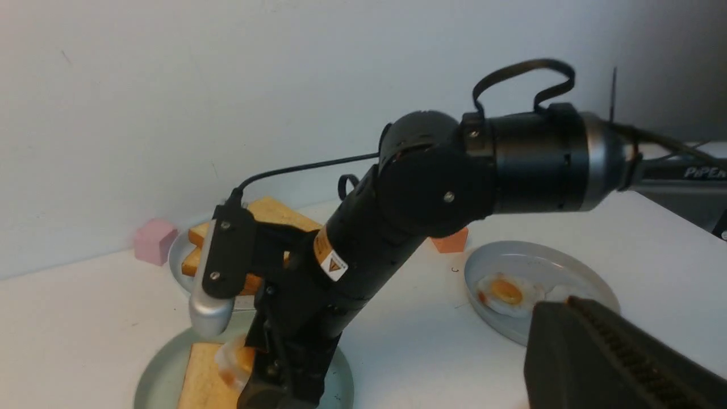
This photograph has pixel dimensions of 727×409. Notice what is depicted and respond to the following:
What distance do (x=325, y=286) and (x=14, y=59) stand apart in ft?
1.215

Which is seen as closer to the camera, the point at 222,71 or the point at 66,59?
the point at 66,59

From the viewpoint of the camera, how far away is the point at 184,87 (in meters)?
0.556

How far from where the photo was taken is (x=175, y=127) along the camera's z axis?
1.886ft

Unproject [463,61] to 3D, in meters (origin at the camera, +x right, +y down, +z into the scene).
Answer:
(0.142, -0.220, 0.754)

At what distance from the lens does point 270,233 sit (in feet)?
1.139

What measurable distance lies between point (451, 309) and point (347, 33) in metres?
0.353

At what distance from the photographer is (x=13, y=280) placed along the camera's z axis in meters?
0.552

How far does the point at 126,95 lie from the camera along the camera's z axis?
529mm

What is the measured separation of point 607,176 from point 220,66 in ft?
1.424

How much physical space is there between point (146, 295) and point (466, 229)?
0.396 metres

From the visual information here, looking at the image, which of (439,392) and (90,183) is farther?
(90,183)

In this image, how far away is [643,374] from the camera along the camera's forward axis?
0.288ft

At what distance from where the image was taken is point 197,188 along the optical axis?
2.069 ft

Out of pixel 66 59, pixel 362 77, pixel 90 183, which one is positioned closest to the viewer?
pixel 66 59

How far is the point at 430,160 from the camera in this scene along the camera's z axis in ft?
0.869

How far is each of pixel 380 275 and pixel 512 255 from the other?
0.414m

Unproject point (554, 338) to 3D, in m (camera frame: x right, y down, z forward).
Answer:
(0.036, 0.025, 0.100)

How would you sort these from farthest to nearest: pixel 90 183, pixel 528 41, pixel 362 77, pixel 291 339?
1. pixel 528 41
2. pixel 362 77
3. pixel 90 183
4. pixel 291 339

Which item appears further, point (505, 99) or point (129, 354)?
point (505, 99)

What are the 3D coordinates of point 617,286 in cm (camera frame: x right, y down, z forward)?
(32.6, 9.8, 67.3)

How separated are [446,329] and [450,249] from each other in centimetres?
14.3

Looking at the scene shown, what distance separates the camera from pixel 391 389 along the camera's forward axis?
1.615ft
